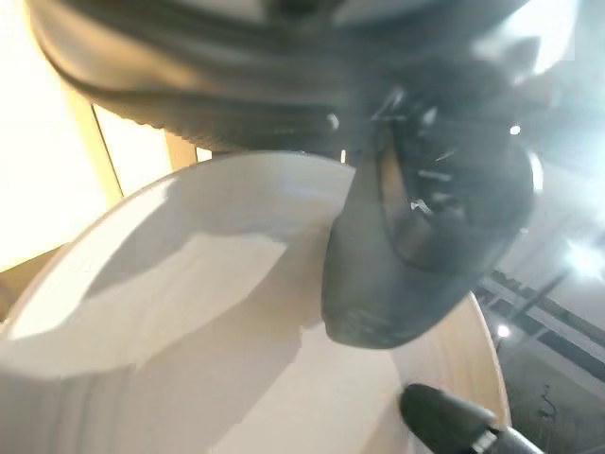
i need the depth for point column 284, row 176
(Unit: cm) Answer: Around 8.1 centimeters.
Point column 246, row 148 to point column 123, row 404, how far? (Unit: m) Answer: Around 0.071 meters, point to point.
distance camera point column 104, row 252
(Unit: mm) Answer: It's roughly 60 millimeters from the lens.
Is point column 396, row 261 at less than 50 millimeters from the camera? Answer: No.
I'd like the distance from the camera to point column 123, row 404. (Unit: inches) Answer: It's about 2.7 inches away.
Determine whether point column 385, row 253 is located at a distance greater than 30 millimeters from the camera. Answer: Yes.
